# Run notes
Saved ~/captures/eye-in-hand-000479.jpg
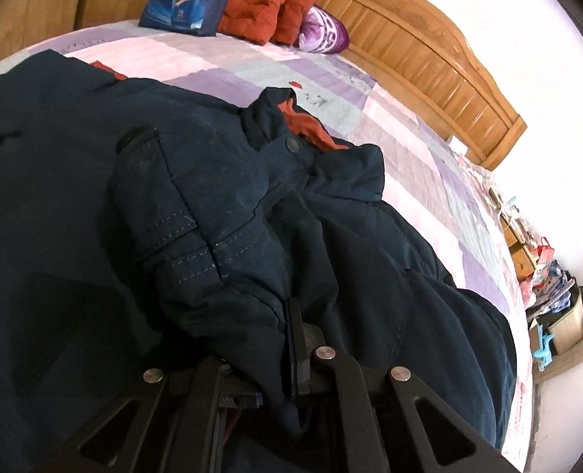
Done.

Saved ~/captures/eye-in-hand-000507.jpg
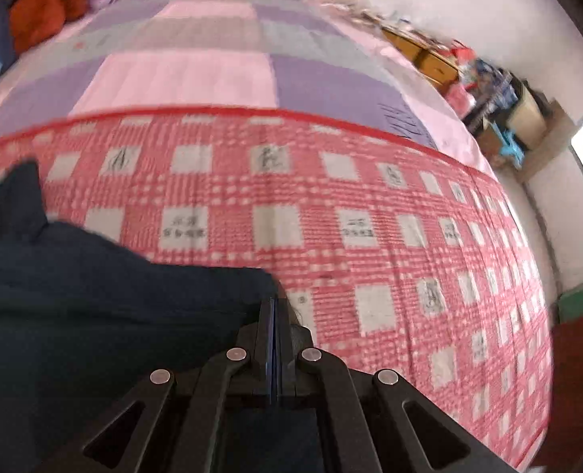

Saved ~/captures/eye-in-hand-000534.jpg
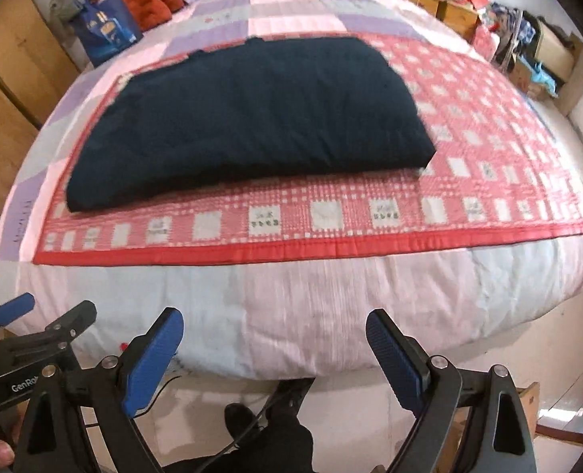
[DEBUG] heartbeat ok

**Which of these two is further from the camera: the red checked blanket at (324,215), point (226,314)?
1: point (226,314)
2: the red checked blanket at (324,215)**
2

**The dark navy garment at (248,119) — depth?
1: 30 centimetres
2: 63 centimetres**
1

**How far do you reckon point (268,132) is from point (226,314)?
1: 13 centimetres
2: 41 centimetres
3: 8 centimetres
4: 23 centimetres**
4

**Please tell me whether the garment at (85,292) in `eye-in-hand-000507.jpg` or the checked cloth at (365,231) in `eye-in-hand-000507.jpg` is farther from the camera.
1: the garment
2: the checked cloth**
2

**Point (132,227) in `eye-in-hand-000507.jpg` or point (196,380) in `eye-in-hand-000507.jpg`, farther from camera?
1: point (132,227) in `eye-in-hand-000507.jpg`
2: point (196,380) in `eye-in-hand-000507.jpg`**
1

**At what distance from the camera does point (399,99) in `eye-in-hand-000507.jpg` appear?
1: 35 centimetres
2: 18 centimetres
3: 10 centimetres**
1

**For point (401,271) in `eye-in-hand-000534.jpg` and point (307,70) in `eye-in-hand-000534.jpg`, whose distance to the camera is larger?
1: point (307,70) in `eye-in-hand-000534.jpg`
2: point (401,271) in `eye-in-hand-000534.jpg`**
1

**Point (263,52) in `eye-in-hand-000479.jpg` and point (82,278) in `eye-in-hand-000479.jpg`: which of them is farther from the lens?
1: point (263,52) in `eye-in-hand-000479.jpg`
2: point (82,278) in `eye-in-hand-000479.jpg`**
1

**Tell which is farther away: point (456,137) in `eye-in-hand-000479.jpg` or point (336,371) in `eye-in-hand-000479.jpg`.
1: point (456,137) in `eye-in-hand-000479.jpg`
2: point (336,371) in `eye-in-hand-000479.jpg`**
1

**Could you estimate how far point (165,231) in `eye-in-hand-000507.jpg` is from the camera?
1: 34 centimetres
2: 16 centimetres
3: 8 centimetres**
2

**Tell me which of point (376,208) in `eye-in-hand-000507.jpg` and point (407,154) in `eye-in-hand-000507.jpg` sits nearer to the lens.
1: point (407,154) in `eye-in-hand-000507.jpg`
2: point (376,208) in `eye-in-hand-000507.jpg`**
2

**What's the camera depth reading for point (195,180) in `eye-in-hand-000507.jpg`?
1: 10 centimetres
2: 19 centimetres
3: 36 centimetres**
2

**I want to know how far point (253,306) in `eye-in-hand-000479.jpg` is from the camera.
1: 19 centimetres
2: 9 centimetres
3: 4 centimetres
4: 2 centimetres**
2

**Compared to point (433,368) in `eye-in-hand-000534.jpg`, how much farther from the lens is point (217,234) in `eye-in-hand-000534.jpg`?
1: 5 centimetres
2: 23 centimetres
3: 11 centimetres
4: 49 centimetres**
2

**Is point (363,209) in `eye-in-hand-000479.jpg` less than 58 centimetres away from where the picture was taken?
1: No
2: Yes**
2

